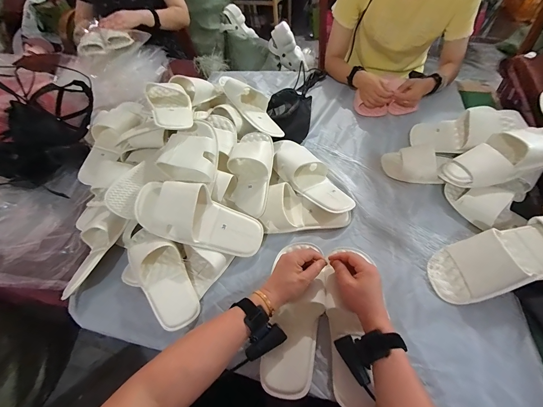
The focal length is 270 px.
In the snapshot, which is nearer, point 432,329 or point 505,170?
point 432,329

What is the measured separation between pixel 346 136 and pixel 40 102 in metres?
0.924

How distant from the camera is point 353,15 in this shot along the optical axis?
34.87 inches

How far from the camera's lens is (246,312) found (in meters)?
0.426

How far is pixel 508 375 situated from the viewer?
0.435m

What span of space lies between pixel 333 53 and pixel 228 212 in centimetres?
75.9

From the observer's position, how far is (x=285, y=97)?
2.779 feet

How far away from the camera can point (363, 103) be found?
81.9 cm

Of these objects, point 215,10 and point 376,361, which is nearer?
point 376,361

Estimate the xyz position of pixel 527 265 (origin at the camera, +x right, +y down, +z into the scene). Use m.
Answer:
(0.442, 0.108, 0.460)

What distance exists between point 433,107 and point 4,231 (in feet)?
4.044

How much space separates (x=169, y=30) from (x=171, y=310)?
127.0 centimetres

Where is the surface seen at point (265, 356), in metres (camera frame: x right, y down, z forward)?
(-0.011, 0.264, 0.461)

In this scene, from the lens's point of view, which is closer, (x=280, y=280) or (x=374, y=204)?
(x=280, y=280)

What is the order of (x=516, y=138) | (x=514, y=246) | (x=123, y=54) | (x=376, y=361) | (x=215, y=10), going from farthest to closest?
1. (x=215, y=10)
2. (x=123, y=54)
3. (x=516, y=138)
4. (x=514, y=246)
5. (x=376, y=361)

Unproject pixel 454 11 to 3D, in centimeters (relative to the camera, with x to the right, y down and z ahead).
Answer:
(55.0, -57.4, 80.0)

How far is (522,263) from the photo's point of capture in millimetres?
463

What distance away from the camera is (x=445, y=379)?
0.433 m

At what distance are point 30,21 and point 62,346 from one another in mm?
2087

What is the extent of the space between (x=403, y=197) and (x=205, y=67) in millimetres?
857

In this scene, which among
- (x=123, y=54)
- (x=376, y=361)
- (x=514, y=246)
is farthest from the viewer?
(x=123, y=54)

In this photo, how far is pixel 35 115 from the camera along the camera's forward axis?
0.807 metres

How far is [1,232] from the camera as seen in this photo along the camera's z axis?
0.670 metres
